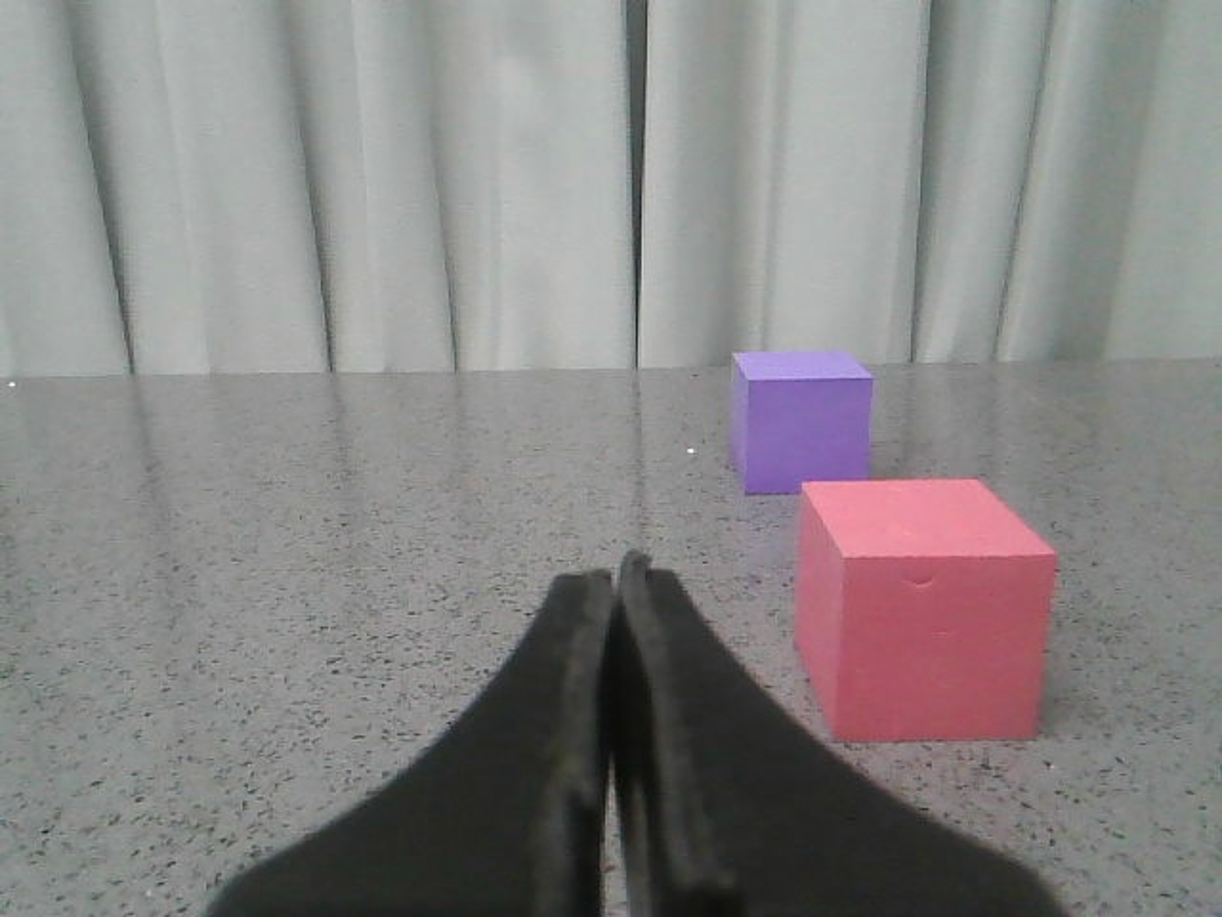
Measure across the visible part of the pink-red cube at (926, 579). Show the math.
True span ~ 8.1 cm
Edges: (926, 480), (926, 738)
Span in the image = 738 - 480 = 258 px
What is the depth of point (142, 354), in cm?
74.1
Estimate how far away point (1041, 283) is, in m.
0.71
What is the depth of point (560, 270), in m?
0.72
